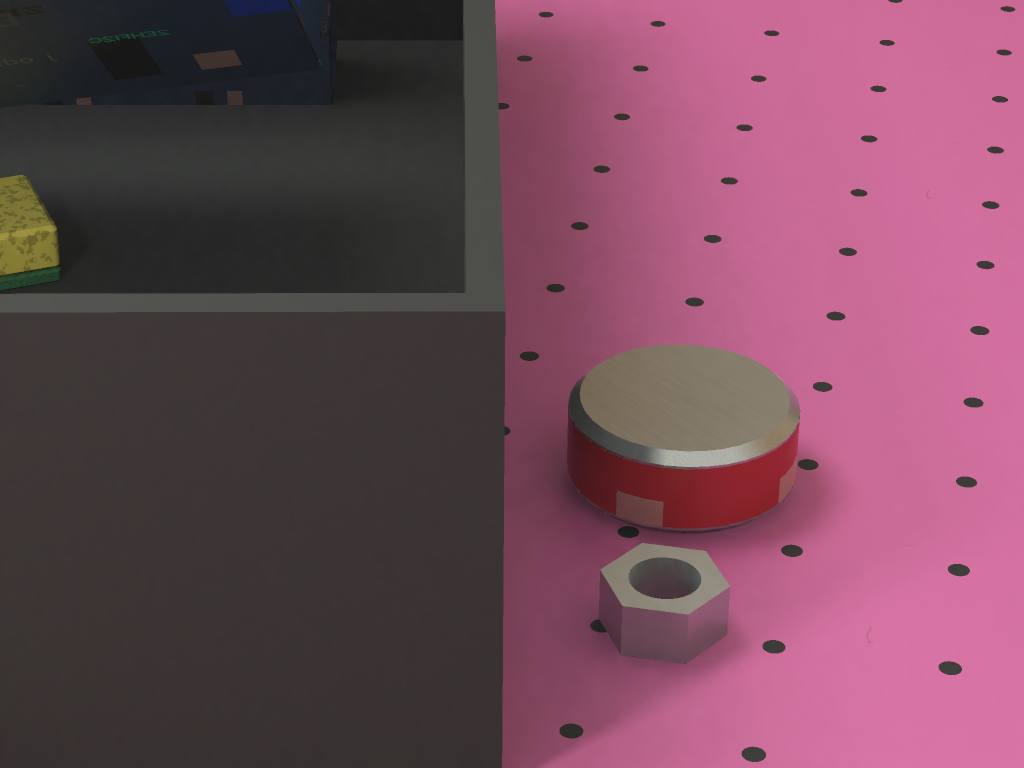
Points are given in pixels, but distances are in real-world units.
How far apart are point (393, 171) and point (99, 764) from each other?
1.458ft

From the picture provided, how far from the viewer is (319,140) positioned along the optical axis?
1217mm

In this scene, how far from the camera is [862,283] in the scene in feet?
3.627

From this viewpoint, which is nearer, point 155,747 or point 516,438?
point 155,747

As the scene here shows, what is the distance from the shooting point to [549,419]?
1.007 m

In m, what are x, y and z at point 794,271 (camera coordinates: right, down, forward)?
(0.121, -0.048, 1.114)

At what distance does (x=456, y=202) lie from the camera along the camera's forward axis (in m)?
1.162

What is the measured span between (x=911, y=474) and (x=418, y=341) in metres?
0.302

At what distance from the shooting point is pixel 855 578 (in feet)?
3.004

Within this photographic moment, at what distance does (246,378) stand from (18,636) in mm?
115

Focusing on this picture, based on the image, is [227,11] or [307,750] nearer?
[307,750]

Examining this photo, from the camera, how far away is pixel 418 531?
76.6 centimetres

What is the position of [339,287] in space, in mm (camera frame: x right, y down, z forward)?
(-72, -40, 1092)

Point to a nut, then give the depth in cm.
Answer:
(663, 603), 86.6 cm

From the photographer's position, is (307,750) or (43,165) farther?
(43,165)

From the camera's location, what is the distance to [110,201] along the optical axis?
1161 mm

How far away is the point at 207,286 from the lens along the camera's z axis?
109.2 cm

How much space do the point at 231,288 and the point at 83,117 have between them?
0.191 metres
